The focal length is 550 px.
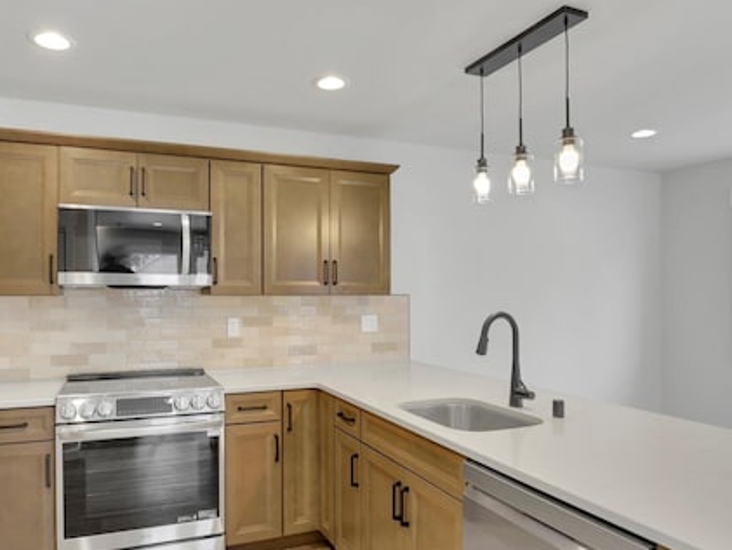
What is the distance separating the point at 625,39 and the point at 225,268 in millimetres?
2201

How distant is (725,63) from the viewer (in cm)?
268

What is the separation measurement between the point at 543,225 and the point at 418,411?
8.35 ft

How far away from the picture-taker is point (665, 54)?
256 centimetres

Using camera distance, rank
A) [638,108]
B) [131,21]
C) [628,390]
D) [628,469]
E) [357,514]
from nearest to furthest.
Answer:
[628,469]
[131,21]
[357,514]
[638,108]
[628,390]

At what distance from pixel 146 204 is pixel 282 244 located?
2.63 feet

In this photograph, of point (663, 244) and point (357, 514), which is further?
point (663, 244)

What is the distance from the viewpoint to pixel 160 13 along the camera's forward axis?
78.5 inches

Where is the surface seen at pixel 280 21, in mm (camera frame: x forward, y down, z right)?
(2106, -979, -335)

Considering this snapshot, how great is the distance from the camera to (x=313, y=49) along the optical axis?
7.77 ft

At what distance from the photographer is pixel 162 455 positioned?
103 inches

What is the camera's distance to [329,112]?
325 cm

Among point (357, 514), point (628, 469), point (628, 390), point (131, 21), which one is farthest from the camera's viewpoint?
point (628, 390)

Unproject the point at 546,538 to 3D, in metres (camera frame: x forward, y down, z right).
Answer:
(1.49, 0.70, 0.47)

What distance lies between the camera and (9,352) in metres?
2.82

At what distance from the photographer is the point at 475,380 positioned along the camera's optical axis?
10.1 ft

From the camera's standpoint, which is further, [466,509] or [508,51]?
[508,51]

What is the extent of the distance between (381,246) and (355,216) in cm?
26

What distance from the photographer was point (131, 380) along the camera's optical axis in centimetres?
286

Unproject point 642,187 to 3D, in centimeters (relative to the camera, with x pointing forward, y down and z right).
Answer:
(501, -76, 237)

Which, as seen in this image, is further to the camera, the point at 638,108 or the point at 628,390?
the point at 628,390

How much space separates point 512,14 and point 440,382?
1.79 meters

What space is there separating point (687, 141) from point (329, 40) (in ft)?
9.75
